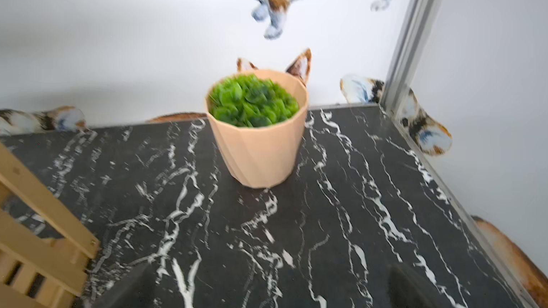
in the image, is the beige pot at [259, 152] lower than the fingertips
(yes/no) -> No.
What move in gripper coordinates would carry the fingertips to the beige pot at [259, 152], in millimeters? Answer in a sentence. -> The gripper should go 18 millimeters to the left, 58 millimeters down and 194 millimeters forward.
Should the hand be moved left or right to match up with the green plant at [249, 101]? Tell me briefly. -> Left, no doubt.
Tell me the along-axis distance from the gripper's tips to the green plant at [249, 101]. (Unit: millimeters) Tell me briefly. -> Around 230 millimeters to go.
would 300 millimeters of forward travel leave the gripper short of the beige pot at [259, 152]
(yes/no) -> No.
